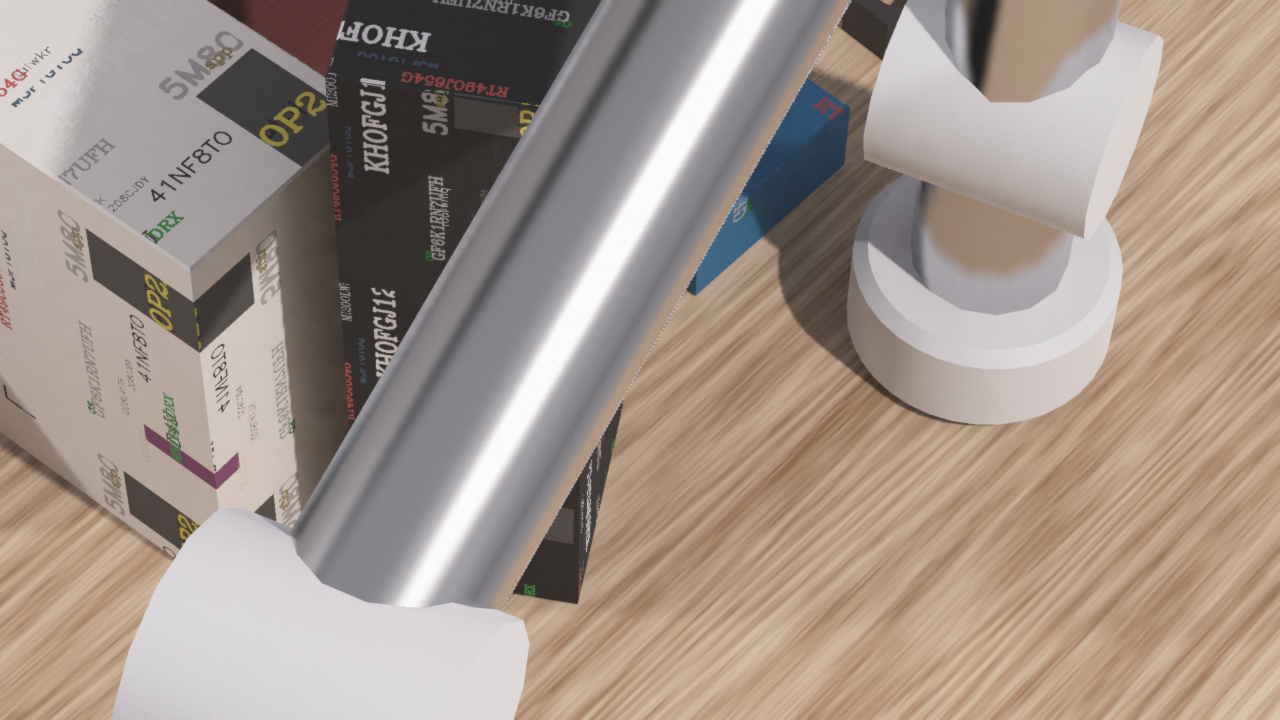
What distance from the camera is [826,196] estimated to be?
112.9 centimetres

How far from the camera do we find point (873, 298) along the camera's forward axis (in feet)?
3.495

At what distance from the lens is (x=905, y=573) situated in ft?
3.444

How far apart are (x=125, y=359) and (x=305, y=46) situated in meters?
0.177

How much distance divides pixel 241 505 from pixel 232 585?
10.97 inches

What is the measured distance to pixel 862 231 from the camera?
3.541 ft

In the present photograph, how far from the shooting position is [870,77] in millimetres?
1157

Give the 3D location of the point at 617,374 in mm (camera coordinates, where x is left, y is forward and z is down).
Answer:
(5, 757, 3)

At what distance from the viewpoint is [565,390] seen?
0.749 meters

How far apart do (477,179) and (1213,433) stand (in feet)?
0.926

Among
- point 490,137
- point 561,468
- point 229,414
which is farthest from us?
point 229,414

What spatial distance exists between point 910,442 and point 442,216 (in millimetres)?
216

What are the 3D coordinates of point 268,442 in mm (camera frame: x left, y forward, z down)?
(100, 1006, 22)

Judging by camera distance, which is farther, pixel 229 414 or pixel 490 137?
pixel 229 414

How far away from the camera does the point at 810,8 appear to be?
76.7cm

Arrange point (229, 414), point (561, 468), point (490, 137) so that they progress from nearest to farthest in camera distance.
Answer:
point (561, 468), point (490, 137), point (229, 414)

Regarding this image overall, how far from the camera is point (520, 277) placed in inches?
29.50

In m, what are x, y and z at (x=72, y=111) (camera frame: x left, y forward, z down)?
(0.144, 0.948, -0.063)

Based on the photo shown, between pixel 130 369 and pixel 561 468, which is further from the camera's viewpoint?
pixel 130 369

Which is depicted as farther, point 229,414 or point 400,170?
point 229,414

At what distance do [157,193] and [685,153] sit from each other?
0.219 metres

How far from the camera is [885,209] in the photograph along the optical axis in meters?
1.082

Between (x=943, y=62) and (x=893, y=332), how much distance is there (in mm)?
98
